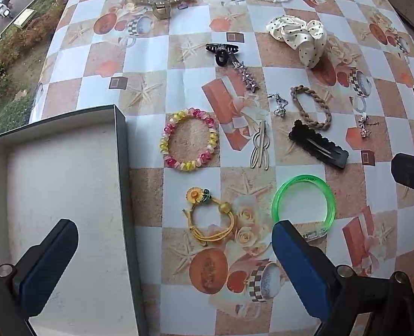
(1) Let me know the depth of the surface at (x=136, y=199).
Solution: 253 millimetres.
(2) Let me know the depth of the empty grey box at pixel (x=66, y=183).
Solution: 250 millimetres.
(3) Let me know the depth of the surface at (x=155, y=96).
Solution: 279 millimetres.
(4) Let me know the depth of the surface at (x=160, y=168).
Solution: 261 millimetres.
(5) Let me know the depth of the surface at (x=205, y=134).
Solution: 269 millimetres.
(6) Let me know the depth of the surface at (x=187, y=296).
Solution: 232 millimetres.
